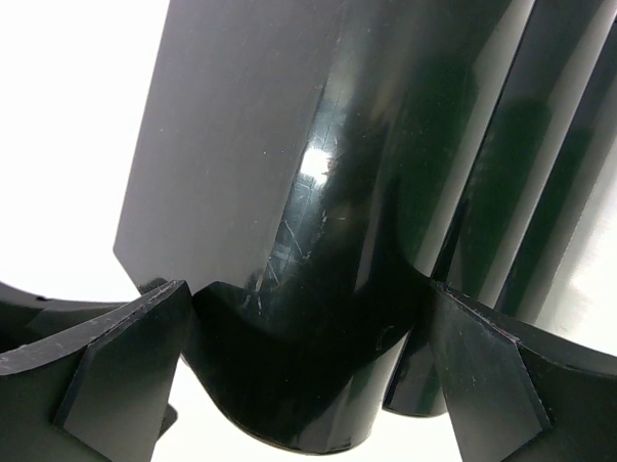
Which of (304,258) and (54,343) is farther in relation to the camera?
(304,258)

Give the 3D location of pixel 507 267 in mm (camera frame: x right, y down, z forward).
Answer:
(77, 14, 157)

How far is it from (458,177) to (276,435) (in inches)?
3.71

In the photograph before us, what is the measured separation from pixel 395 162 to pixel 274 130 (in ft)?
0.129

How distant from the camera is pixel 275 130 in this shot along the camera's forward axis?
0.122 m

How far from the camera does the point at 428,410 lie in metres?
0.166

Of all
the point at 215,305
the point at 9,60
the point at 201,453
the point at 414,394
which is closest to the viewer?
the point at 215,305

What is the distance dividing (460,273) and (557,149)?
2.27 inches

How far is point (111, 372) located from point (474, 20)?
0.399ft

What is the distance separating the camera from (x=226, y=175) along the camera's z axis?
141 millimetres

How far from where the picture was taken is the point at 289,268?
0.376ft

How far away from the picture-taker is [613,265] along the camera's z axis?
0.208m

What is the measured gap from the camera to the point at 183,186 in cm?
16.7

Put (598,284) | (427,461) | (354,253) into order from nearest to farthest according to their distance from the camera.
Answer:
(354,253) < (598,284) < (427,461)

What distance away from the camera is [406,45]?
101mm

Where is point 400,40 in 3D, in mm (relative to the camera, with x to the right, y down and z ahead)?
(23, -48, 101)

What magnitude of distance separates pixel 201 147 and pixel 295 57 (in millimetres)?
58

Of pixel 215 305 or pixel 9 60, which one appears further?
pixel 9 60

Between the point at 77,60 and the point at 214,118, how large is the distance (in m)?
0.423

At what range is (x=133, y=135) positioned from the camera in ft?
1.759

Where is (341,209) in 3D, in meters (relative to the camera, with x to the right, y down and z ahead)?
(0.009, -0.006, 0.109)

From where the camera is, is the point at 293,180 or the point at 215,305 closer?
the point at 293,180

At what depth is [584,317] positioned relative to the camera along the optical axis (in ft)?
0.704
